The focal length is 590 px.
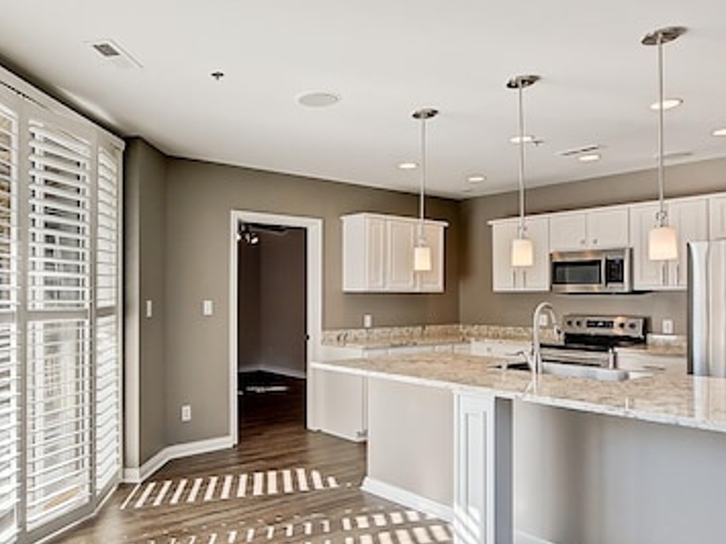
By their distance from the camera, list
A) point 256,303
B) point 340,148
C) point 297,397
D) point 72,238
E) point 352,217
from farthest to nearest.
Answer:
point 256,303 > point 297,397 > point 352,217 > point 340,148 > point 72,238

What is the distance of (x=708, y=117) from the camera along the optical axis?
4322mm

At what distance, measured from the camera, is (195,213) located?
4.91 metres

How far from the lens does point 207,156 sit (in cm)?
487

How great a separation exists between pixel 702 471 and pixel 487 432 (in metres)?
0.88

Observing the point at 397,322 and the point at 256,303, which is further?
the point at 256,303

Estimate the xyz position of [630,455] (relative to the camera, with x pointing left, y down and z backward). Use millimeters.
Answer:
(-1238, 872, -2978)

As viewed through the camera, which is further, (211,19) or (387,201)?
(387,201)

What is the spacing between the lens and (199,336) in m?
4.88

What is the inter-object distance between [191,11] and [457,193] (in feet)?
16.3

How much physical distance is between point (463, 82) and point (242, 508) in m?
2.85

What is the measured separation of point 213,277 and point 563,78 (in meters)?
3.02

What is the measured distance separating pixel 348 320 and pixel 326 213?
1123mm

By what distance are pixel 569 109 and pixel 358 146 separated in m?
1.52

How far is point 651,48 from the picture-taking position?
3054 millimetres

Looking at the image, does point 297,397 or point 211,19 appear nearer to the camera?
point 211,19

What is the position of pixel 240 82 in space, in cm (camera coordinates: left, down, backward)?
(68, -102, -322)

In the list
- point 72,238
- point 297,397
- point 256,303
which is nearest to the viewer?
point 72,238

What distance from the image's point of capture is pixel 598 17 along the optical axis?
2.69 meters

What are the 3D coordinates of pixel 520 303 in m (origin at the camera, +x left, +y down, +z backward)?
(-1.69, 0.37, -6.89)

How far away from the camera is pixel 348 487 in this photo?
13.7ft

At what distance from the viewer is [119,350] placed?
13.2ft

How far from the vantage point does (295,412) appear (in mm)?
6799
